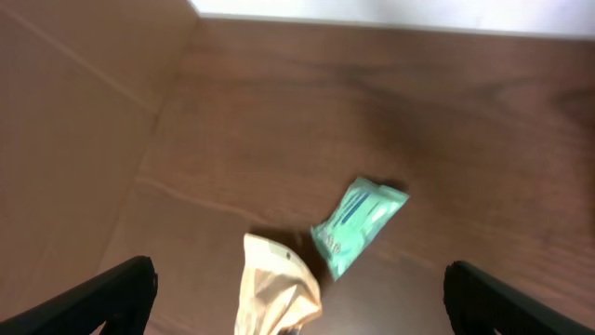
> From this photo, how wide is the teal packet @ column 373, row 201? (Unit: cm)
5.6 cm
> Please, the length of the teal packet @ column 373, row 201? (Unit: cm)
11.9 cm
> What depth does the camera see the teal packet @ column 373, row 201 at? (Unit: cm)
37.1 cm
